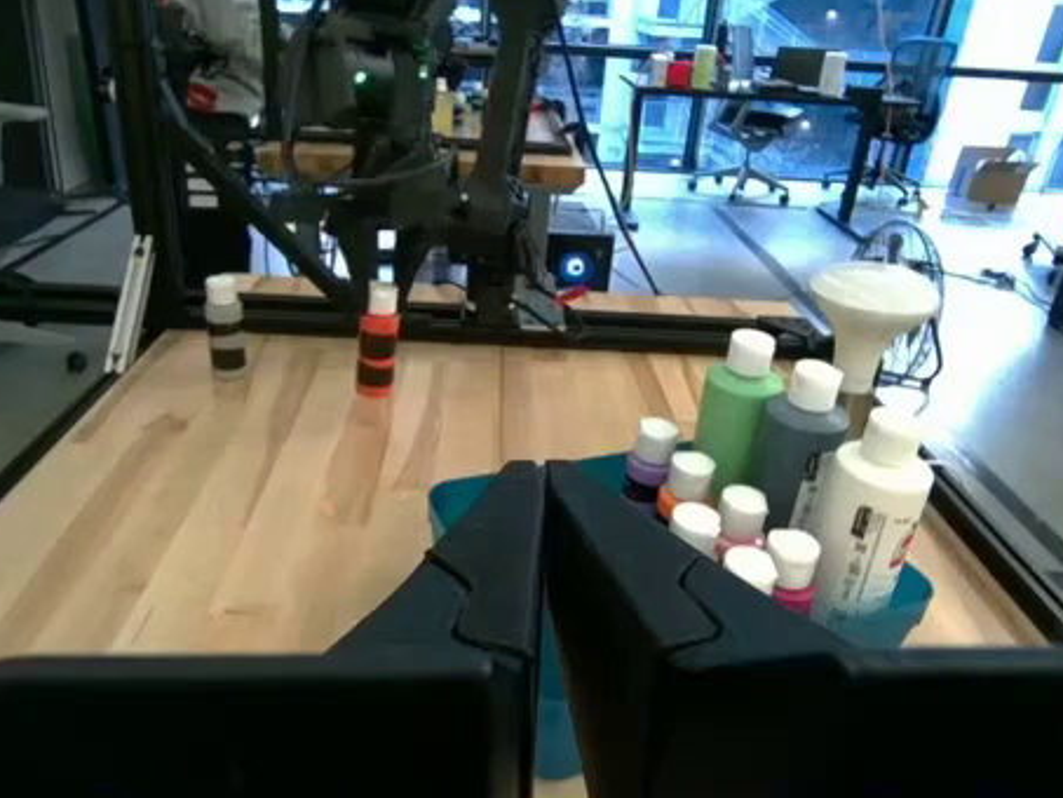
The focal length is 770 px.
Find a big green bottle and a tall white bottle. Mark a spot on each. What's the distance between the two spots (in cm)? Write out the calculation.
Big green bottle: at (740, 386), depth ≈ 48.2 cm
Tall white bottle: at (876, 489), depth ≈ 39.2 cm
Offset across the image ≈ 6.6 cm
Depth offset = 48.2 - 39.2 = 9.0 cm
Straight-line distance = sqrt(offset across the image^2 + depth offset^2) = sqrt(6.6^2 + 9.0^2) = 11.2 cm
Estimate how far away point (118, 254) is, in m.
3.08
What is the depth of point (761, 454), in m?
0.47
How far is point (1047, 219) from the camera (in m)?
4.08
